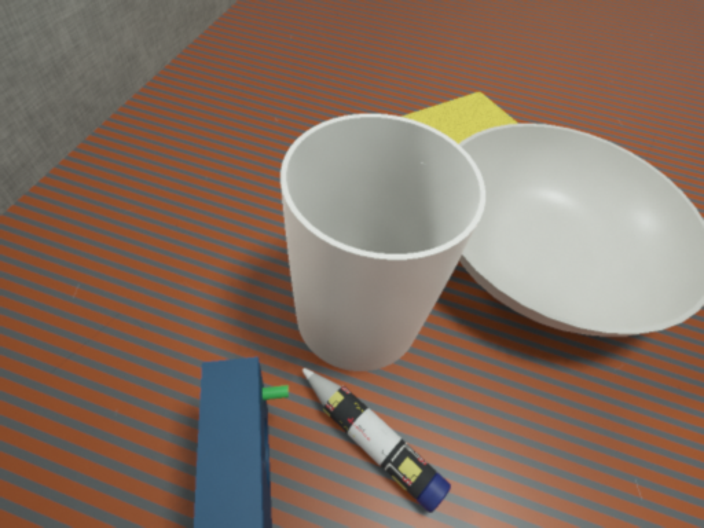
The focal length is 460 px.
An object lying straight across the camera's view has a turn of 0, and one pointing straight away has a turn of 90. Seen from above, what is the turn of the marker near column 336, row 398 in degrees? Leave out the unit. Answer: 42
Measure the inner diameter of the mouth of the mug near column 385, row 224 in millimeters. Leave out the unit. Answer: 92
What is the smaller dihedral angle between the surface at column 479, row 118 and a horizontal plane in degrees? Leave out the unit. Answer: 0
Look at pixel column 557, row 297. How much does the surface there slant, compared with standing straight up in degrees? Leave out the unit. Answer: 84
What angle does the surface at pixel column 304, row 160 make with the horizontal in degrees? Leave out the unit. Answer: 89
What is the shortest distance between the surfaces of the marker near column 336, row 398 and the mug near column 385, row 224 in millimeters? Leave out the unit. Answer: 13
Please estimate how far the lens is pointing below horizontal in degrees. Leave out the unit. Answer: 54
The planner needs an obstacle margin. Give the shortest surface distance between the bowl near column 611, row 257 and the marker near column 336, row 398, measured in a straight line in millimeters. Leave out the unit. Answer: 105
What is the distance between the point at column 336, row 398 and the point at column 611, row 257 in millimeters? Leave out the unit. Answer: 251
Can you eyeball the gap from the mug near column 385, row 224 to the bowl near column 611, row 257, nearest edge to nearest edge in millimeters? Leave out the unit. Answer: 5
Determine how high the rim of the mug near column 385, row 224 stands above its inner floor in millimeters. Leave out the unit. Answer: 123
